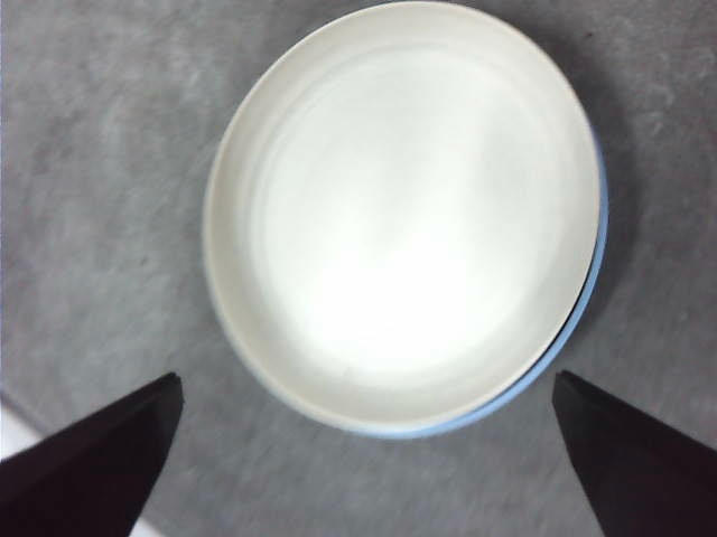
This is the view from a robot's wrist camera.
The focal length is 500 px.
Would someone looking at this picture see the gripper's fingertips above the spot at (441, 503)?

yes

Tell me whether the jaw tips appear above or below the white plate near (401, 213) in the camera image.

below

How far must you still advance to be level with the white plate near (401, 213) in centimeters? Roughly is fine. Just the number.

16

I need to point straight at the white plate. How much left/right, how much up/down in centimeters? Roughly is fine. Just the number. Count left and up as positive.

[-2, 0]

